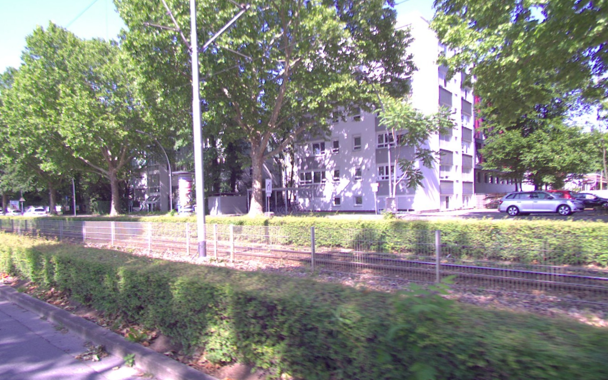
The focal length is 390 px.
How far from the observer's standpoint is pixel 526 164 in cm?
3749

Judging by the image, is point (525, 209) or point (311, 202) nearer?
point (525, 209)

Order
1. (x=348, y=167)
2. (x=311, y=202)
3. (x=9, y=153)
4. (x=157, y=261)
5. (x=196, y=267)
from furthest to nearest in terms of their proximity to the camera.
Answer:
(x=9, y=153) → (x=311, y=202) → (x=348, y=167) → (x=157, y=261) → (x=196, y=267)

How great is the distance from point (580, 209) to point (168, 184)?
51.7 metres

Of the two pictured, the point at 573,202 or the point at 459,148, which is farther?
the point at 459,148

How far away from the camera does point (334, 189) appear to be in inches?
1559

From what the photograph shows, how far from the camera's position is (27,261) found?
6.95 meters

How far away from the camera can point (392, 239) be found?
33.2ft

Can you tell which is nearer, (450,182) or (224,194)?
(450,182)

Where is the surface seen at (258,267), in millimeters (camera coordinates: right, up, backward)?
(-1068, -1758, -9035)

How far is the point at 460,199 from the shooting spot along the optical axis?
137ft

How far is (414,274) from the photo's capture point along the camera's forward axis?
7.43 meters

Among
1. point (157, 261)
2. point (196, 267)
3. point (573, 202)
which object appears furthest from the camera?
point (573, 202)

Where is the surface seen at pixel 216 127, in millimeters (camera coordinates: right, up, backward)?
(-7783, 5348, -34947)

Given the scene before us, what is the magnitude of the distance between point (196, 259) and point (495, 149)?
121 feet

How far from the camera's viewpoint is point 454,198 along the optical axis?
40198 mm

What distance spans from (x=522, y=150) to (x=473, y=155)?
7933 millimetres

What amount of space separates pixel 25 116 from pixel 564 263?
164 feet

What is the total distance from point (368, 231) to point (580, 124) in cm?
3861

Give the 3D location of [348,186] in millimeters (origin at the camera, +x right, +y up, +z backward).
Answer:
(4341, 337, -38499)

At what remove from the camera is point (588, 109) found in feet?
132

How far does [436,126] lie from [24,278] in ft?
67.5

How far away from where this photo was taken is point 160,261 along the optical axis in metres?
10.5
